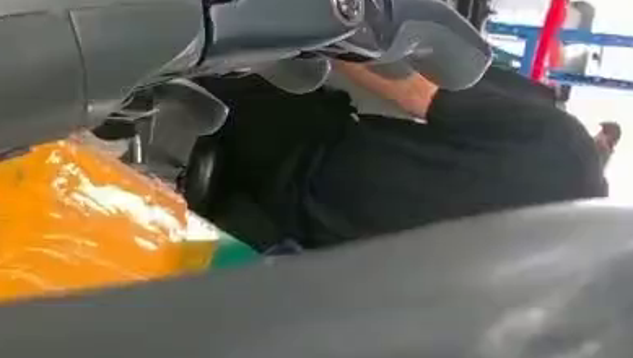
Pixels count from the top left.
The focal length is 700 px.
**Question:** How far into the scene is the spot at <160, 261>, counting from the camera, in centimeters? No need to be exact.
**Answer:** 61 centimeters

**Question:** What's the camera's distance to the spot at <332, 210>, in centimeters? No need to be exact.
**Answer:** 123 centimeters

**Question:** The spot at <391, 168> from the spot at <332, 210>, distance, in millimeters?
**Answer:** 126 millimeters

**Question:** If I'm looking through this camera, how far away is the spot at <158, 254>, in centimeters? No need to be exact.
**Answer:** 61 centimeters

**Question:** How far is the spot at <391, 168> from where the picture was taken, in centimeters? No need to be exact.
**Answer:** 122 centimeters

